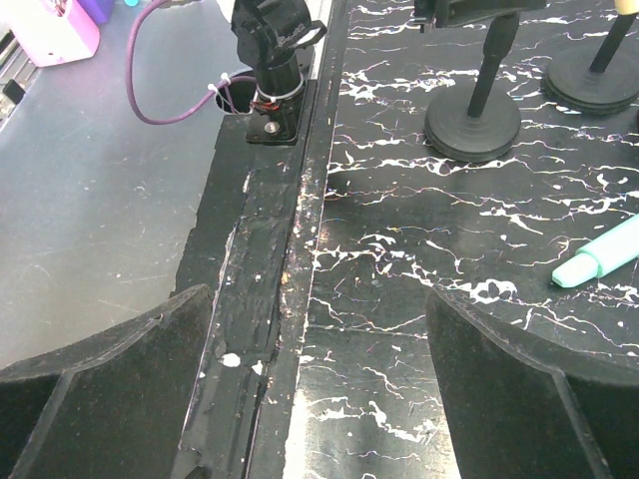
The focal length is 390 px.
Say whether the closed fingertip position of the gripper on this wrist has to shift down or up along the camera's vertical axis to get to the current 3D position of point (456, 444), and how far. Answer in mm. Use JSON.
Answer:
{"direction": "down", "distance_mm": 40}

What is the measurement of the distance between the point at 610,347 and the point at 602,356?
0.039 feet

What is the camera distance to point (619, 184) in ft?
1.37

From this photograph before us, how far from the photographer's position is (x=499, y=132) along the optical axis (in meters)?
0.45

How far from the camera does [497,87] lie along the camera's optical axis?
20.05 inches

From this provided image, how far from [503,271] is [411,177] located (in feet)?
0.49

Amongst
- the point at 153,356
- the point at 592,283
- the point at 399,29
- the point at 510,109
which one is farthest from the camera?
the point at 399,29

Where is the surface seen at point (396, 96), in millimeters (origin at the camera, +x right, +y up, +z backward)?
(104, 199, -526)

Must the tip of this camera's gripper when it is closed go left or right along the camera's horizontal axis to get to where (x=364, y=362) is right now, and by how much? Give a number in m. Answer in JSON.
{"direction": "right", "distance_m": 0.043}

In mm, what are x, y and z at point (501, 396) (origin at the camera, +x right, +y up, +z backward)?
(41, -34, -87)

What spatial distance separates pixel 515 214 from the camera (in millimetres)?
417

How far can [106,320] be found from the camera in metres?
0.42

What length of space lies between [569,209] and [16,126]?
0.79m

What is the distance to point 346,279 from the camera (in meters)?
0.41

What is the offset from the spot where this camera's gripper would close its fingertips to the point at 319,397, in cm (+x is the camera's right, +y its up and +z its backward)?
(0.1, -12.1, -20.7)

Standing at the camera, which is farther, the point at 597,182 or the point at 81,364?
the point at 597,182

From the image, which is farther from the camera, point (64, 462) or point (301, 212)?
point (301, 212)

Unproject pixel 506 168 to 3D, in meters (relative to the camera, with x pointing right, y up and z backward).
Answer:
(0.214, 0.087, -0.447)

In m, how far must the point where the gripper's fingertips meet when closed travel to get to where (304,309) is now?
0.26

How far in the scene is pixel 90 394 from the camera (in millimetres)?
73

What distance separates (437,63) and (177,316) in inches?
21.74

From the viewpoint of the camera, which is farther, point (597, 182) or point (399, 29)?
point (399, 29)

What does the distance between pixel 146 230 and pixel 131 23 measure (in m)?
0.48

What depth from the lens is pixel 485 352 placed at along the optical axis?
0.10 metres

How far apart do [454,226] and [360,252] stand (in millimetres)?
105

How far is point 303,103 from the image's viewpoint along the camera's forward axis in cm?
54.5

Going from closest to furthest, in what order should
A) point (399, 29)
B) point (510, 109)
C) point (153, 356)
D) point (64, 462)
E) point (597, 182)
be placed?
1. point (64, 462)
2. point (153, 356)
3. point (597, 182)
4. point (510, 109)
5. point (399, 29)
